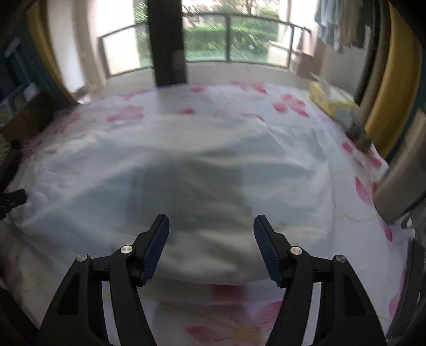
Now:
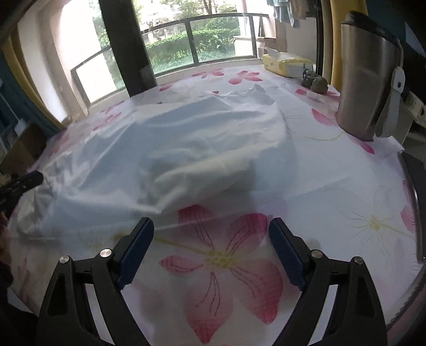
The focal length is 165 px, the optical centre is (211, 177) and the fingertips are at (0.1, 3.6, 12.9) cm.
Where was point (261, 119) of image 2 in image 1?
[313, 184]
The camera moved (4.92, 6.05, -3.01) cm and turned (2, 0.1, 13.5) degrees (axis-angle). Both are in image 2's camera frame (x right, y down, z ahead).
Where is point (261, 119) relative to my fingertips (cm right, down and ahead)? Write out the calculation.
Match in image 1: (313, 184)
Lens distortion: too large to triangulate
Depth by eye ≈ 20.7 cm
Right of the camera ≈ 6.8 cm
Down from the camera ≈ -7.8 cm
Offset = (right, down, depth) - fingertips = (6.8, -7.8, 20.7) - (0.1, 3.6, 12.9) = (6.7, -11.4, 7.8) cm
Between the fingers? no
